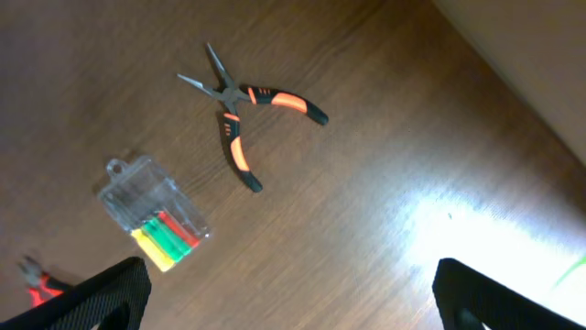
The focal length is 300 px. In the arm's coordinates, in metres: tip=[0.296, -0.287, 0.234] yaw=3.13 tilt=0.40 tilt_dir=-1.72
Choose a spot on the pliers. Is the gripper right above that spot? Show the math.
Pliers: at (259, 95)
Going straight down, the gripper lands at: (278, 188)
Offset right in the image ~ -0.021 m
Offset up in the image ~ 0.102 m
Image right, in the arm's axes = (cos(yaw), sin(yaw)) = (cos(3.13), sin(3.13)) = (-1.000, 0.012)
Image up, in the arm's axes = (-sin(yaw), cos(yaw)) = (-0.012, -1.000)
Move = offset right * image right + offset up * image up = -0.021 * (-1.000, 0.012) + 0.102 * (-0.012, -1.000) = (0.020, -0.102) m
Goal = tip + move = (0.296, -0.287) + (0.020, -0.102) = (0.316, -0.389) m
Length of the move = sqrt(0.020**2 + (-0.102)**2) = 0.104 m
Lined up (within 0.02 m)? 0.104 >= 0.02, so no
